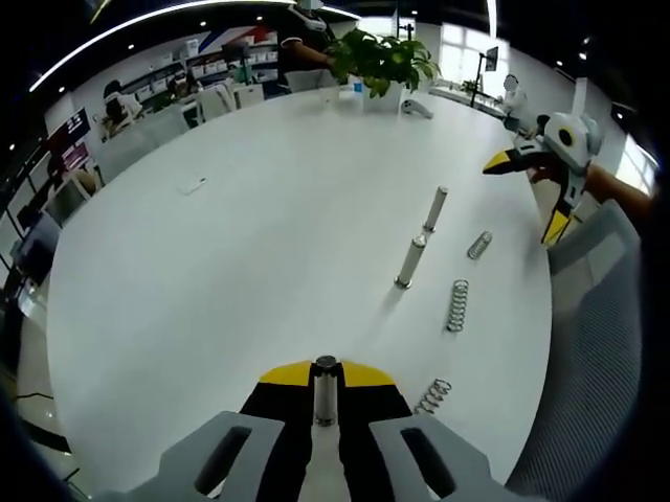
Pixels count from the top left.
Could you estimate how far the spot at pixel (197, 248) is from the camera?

9.3 inches

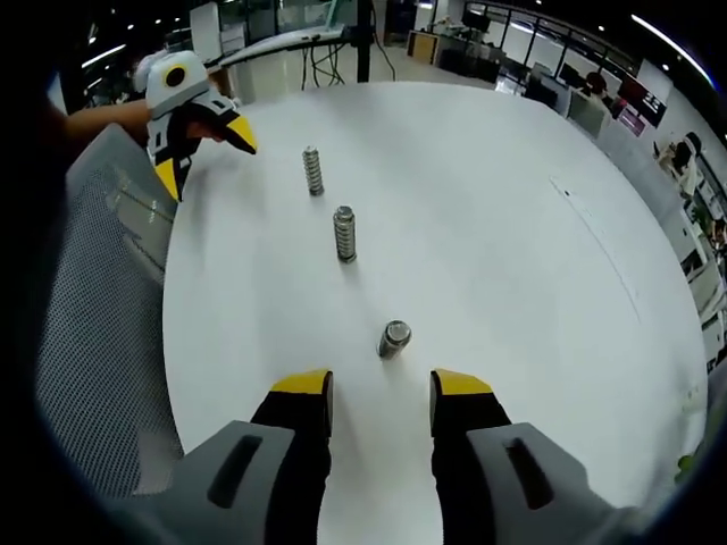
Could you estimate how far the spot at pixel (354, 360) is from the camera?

6.6 inches

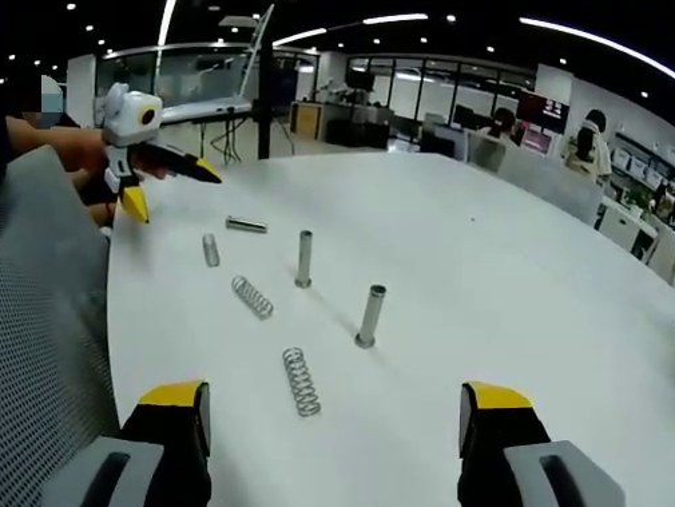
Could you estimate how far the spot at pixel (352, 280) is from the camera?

11.9 inches

